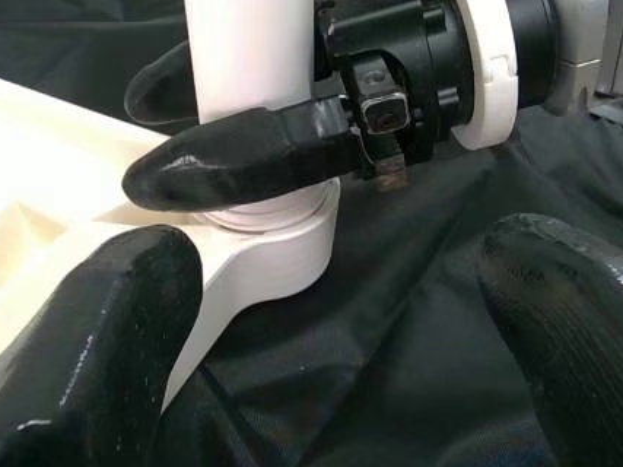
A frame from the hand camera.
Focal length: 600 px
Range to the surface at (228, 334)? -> About 19.4 centimetres
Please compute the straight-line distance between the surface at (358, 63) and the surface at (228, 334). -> About 9.5 centimetres
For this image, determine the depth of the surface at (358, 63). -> About 15.4 centimetres
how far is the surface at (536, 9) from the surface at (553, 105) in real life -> About 3.3 centimetres
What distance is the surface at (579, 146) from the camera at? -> About 26.9 centimetres
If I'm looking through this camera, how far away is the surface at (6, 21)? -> About 32.9 centimetres
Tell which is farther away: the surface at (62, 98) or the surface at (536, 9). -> The surface at (62, 98)
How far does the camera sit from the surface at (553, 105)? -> About 18.1 centimetres
